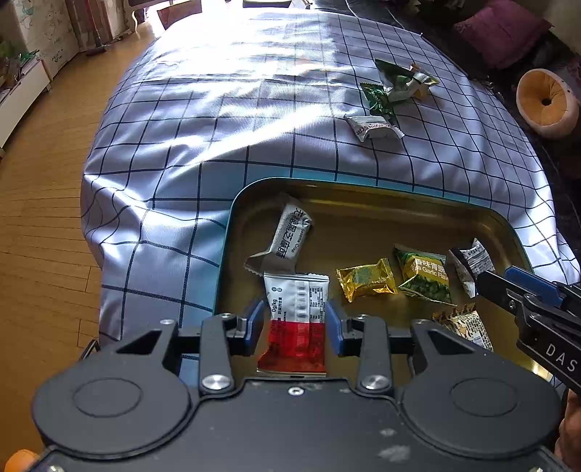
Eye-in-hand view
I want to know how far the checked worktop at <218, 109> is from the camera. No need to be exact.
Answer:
approx. 27 centimeters
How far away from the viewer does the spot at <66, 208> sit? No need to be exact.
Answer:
approx. 84 centimeters
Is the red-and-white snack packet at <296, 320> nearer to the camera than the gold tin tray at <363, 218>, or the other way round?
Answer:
the red-and-white snack packet
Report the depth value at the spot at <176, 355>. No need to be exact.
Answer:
approx. 8 centimeters
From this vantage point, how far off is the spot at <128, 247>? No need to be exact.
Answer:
approx. 17 centimeters
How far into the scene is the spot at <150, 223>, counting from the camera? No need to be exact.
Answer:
approx. 18 centimeters
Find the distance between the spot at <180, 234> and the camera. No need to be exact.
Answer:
approx. 19 centimeters
